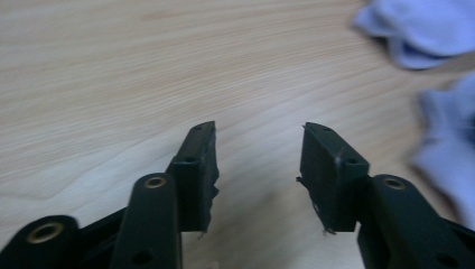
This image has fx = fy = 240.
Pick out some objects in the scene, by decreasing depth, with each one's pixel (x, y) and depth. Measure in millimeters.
1. light purple cloth: [419, 34]; 159 mm
2. light purple cloth: [446, 152]; 131 mm

